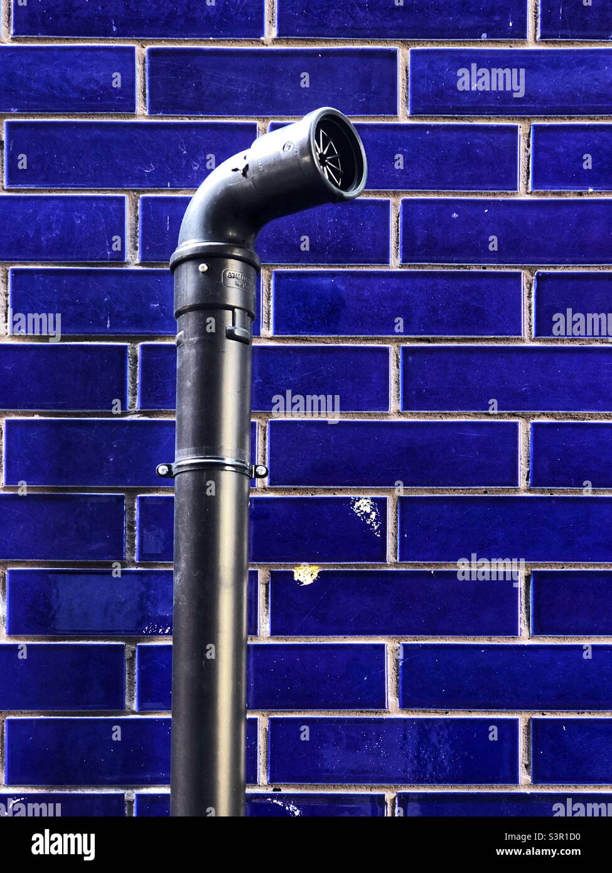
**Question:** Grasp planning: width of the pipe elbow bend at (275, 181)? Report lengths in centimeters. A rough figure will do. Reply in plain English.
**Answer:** The pipe elbow bend at (275, 181) has a width of 6 cm.

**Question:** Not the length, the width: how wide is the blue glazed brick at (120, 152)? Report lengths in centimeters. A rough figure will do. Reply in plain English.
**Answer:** The real width of the blue glazed brick at (120, 152) is roughly 23 cm.

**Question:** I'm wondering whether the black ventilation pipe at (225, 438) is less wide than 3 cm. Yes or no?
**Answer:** no

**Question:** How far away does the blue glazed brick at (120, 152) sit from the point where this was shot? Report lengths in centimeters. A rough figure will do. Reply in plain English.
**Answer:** The blue glazed brick at (120, 152) sits 110 cm from the camera.

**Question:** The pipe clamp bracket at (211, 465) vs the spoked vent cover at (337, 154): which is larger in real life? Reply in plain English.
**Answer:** Going by longest dimension, the larger of the spoked vent cover at (337, 154) and the pipe clamp bracket at (211, 465) is the pipe clamp bracket.

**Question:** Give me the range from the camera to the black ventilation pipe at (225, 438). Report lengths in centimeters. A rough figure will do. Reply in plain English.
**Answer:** Measured from the camera, the black ventilation pipe at (225, 438) is 95 cm away.

